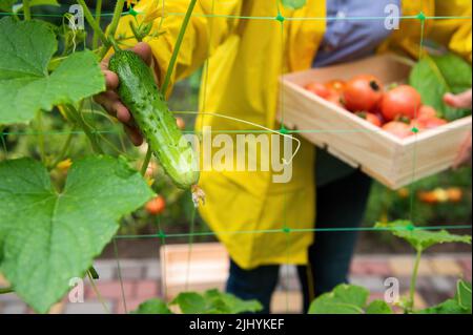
Depth to the red tomato located at (363,92), please. 1.75 metres
Depth to point (309,280), please. 2.07 metres
Depth to point (451,49), please. 1.88 metres
Depth to point (375,155), please. 1.62 metres
Depth to point (282,211), please. 1.85 metres
Point (309,280) and the red tomato located at (363,92): distance? 0.48 metres
